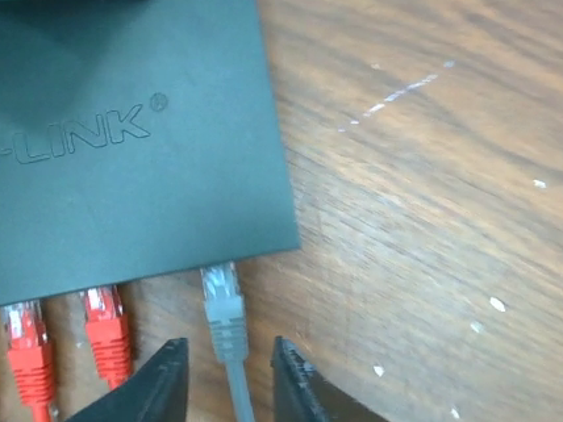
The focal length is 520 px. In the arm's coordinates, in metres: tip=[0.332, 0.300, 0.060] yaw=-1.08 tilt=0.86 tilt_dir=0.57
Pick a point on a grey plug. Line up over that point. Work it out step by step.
Grey plug: pixel (224, 300)
Going straight down, the gripper lands at: (235, 339)
Error right in the image ≈ -0.003 m
Error up in the image ≈ 0.013 m
Image right, in the arm's axes = (cos(yaw), sin(yaw)) = (cos(-1.08), sin(-1.08)) = (0.471, -0.882)
Image up, in the arm's axes = (-sin(yaw), cos(yaw)) = (0.882, 0.471)
Move = error right × image right + error up × image up = -0.003 × (0.471, -0.882) + 0.013 × (0.882, 0.471) = (0.010, 0.009) m
New position = tip + move = (0.332, 0.300) + (0.010, 0.009) = (0.342, 0.309) m
Distance to move = √(0.010² + 0.009²) = 0.013 m
Already lined up (within 0.02 m)? 0.013 < 0.02, so yes
